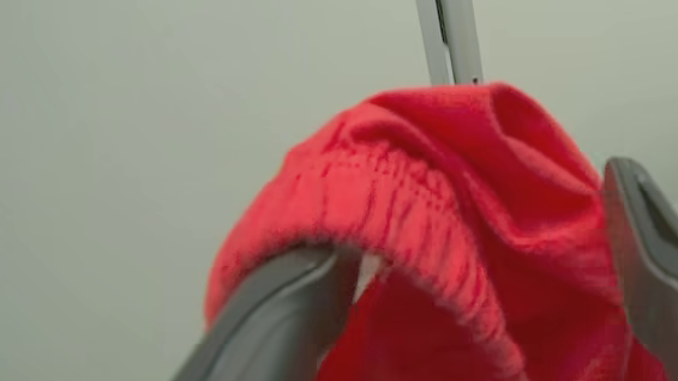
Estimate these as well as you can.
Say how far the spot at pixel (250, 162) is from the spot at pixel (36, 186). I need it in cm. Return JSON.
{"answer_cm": 18.0}
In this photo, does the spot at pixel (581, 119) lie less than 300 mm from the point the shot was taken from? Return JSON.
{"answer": false}
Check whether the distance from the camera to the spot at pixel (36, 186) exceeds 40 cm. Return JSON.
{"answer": true}
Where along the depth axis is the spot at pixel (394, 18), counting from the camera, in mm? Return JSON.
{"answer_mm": 667}
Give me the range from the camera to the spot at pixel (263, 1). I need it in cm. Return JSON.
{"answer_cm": 59.7}
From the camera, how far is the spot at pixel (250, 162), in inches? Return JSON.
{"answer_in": 24.7}
